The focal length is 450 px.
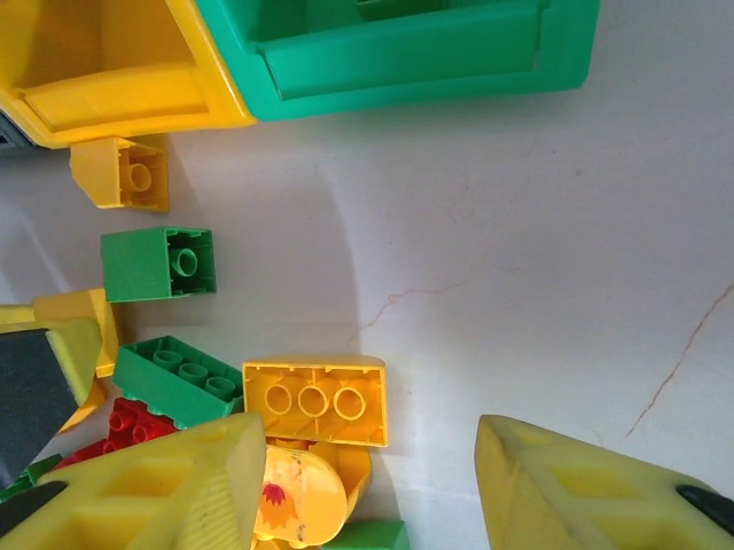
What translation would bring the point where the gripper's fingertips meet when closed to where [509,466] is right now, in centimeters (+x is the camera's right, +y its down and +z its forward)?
(2.3, -0.2, -2.0)

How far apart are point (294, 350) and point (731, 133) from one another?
0.188m

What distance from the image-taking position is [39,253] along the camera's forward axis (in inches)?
10.48

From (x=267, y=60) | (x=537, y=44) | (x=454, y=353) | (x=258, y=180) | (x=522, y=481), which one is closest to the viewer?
(x=522, y=481)

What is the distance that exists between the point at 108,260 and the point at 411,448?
16.1 centimetres

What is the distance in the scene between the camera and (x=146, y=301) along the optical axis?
240 millimetres

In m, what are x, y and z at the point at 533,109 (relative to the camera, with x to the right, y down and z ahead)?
(0.065, -0.064, 0.173)

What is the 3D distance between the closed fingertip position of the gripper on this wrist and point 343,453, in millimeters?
109

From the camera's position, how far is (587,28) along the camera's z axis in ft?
0.421

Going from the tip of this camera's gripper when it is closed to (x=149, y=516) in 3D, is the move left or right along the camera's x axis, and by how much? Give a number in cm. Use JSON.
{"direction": "left", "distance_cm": 2.9}

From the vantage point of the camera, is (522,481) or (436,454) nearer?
(522,481)

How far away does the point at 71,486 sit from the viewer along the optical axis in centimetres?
6.3

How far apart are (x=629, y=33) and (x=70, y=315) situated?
0.265 m

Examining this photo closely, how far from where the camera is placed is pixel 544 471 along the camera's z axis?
0.223 ft

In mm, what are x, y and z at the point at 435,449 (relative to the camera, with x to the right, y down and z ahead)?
(30, 74, 190)

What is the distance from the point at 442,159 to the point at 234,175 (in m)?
0.101

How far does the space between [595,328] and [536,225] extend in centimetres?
4.5

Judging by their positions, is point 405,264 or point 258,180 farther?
point 258,180

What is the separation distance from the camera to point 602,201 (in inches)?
6.53

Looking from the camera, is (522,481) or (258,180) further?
(258,180)

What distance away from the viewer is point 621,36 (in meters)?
0.162

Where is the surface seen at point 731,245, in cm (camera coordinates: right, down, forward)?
(12.6, -1.0, 15.3)

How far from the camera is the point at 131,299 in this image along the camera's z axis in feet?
0.664

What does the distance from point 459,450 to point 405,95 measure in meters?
0.141

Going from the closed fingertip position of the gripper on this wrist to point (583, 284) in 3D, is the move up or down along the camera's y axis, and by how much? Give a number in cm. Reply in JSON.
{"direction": "up", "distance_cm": 3.0}

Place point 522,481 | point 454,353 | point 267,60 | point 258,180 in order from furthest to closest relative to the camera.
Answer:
point 258,180 > point 454,353 > point 267,60 > point 522,481

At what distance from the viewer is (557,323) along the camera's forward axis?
0.566ft
